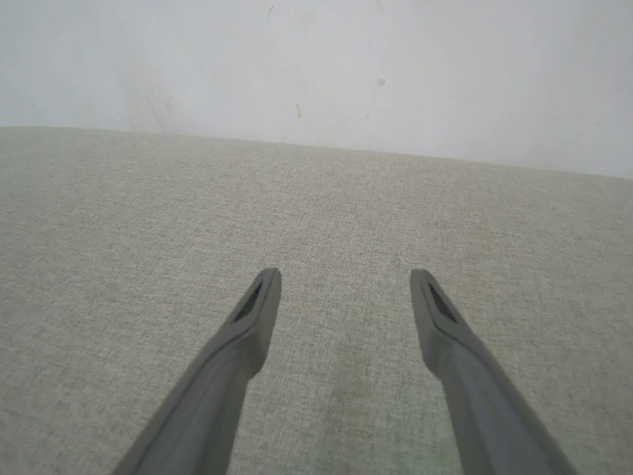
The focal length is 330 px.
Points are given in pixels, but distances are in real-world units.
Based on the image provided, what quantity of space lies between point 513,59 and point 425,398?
0.42m

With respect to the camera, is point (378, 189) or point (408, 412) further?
point (378, 189)

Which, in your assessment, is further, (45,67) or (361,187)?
(45,67)

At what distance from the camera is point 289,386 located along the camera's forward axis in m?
0.13

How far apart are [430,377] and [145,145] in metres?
0.36

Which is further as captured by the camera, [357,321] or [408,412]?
[357,321]

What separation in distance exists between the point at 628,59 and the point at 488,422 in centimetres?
48.9

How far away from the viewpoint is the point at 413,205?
23.3cm

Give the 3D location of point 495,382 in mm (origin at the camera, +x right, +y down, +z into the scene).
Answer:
(37, 30, 64)

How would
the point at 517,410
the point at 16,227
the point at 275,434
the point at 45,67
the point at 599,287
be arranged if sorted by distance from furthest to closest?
1. the point at 45,67
2. the point at 16,227
3. the point at 599,287
4. the point at 275,434
5. the point at 517,410

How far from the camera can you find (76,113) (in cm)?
63.0

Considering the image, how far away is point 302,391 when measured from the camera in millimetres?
127

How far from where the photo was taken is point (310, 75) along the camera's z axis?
18.04 inches

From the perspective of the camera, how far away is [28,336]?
0.509 feet

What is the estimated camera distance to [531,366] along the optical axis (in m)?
0.13

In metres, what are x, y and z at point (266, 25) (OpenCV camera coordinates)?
(-0.067, -0.283, 0.436)

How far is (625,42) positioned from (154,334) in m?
0.53

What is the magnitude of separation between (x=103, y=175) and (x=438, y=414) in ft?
1.00

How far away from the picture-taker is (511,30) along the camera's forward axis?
0.35 metres

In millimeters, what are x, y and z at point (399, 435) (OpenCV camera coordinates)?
(29, 70, 113)

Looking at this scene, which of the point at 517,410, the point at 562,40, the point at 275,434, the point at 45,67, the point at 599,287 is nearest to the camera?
the point at 517,410

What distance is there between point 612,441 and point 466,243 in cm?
11.5

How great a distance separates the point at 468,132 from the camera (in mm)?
437
